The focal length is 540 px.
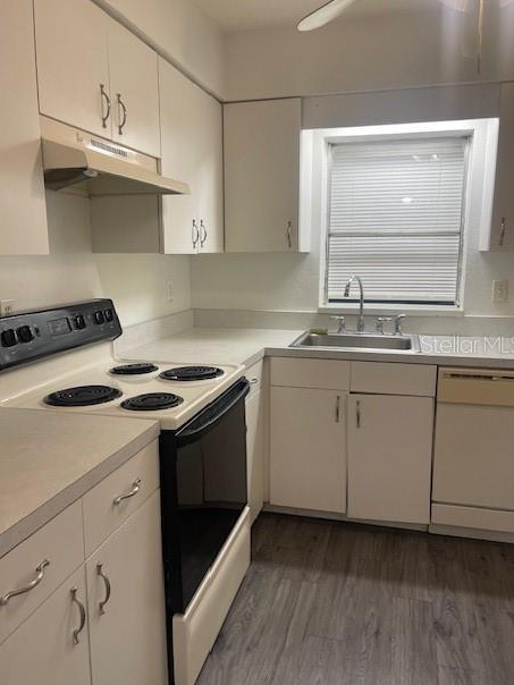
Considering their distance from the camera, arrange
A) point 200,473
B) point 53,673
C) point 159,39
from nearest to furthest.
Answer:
point 53,673 → point 200,473 → point 159,39

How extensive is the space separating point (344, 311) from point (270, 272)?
1.62ft

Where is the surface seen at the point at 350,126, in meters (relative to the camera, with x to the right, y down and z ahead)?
(0.47, -1.10, 2.77)

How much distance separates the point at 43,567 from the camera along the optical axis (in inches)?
40.5

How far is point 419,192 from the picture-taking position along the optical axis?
3028 millimetres

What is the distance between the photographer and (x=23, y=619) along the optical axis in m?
0.98

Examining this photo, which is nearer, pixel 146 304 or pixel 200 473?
pixel 200 473

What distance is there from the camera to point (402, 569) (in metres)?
2.35

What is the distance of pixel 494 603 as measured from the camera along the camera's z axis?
6.94ft

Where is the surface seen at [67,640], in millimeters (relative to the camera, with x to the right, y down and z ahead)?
(-392, 616, 1122)

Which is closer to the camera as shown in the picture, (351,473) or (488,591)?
(488,591)

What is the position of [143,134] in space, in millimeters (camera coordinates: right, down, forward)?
(-427, -784, 2047)

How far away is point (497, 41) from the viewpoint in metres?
2.52

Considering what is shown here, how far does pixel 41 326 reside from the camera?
6.04 feet

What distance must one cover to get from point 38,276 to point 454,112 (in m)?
2.06

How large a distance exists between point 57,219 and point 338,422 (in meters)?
1.53

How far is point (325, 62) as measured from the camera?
2719mm

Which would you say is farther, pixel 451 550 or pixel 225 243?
pixel 225 243

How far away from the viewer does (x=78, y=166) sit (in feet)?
4.81

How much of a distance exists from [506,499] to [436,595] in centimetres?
61

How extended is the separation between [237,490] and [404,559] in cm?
90

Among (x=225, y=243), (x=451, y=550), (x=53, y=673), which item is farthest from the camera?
(x=225, y=243)

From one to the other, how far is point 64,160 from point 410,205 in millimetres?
2118
